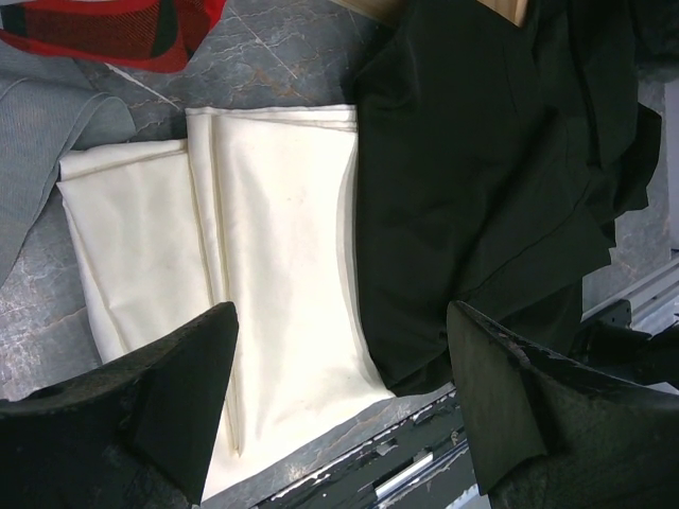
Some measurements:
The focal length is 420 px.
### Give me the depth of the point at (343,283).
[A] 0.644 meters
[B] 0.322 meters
[B] 0.322 meters

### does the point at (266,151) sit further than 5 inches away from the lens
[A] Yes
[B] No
[A] Yes

